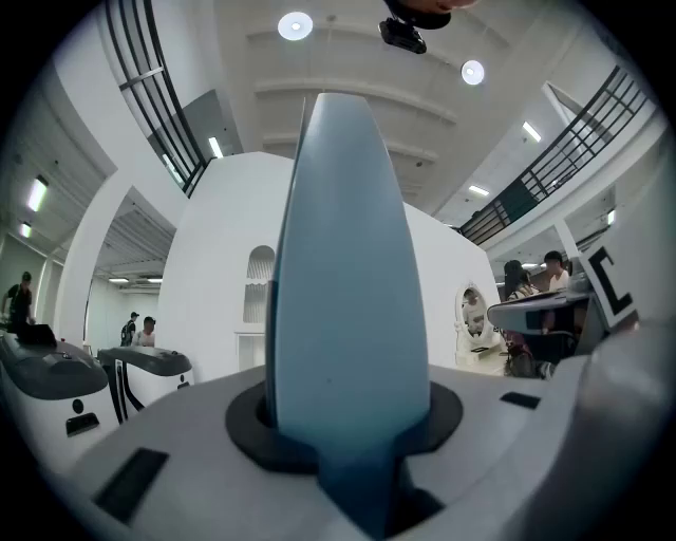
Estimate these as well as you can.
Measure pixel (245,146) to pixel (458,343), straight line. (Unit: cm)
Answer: 521.7 centimetres
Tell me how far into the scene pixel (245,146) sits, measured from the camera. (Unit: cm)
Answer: 282.4 centimetres.
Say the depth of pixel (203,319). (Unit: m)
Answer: That's 1.048 metres.
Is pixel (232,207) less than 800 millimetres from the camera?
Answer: no
